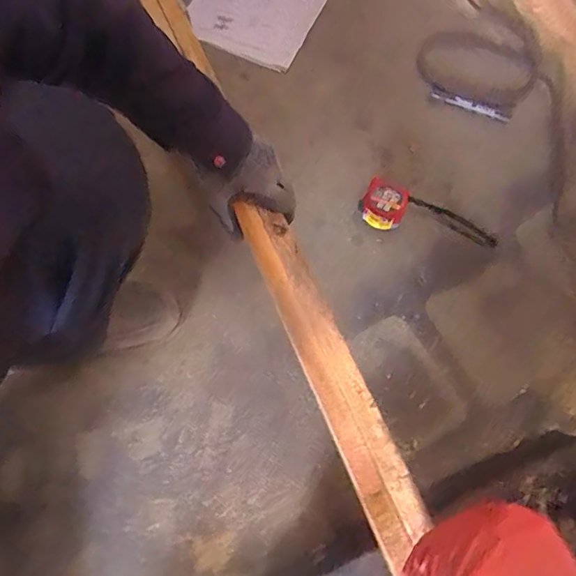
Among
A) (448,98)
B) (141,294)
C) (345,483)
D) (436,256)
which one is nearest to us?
(345,483)

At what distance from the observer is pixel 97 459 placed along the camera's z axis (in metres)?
0.609

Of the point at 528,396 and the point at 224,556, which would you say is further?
the point at 528,396

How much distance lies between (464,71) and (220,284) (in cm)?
61.0

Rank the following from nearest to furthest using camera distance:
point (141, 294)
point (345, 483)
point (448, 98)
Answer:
point (345, 483)
point (141, 294)
point (448, 98)

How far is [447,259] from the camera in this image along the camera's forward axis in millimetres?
688

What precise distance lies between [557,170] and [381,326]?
361 mm

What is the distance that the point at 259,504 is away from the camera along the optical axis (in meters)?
0.581

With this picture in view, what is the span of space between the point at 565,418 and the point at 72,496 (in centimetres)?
64.5

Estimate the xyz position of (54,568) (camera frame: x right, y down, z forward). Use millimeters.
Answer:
(-276, 332, 553)

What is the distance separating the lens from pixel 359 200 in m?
0.695

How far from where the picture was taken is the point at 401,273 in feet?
2.222

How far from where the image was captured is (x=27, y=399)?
0.635 meters

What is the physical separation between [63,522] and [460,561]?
48.8cm

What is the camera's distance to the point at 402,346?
2.102 feet

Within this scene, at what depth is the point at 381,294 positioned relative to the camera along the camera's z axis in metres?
0.660

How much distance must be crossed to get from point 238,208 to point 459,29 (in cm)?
57.8

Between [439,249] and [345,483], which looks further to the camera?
[439,249]

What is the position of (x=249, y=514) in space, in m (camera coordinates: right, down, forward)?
(-0.047, 0.281, 0.579)

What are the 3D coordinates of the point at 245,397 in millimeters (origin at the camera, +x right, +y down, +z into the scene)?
(-56, 146, 621)

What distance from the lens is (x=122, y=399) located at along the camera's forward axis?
2.054 feet

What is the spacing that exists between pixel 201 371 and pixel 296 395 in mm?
133

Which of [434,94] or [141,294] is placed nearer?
[141,294]
